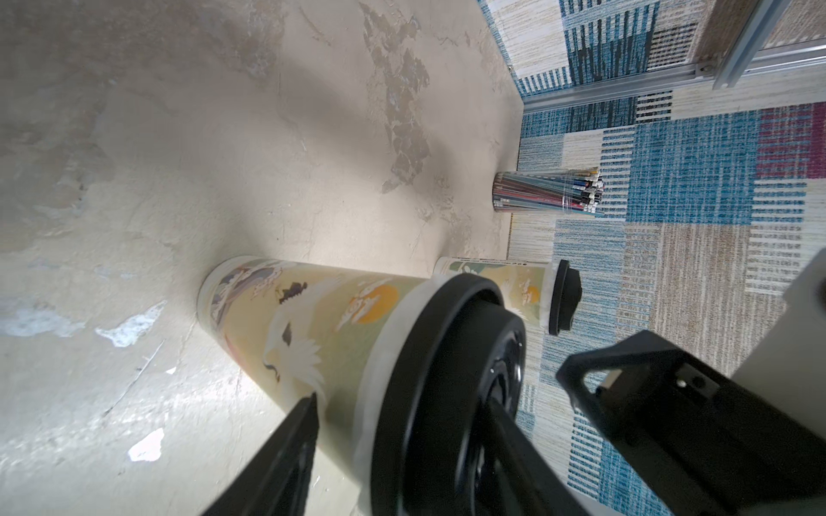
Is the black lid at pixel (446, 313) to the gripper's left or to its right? right
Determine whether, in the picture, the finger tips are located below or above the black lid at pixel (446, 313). below
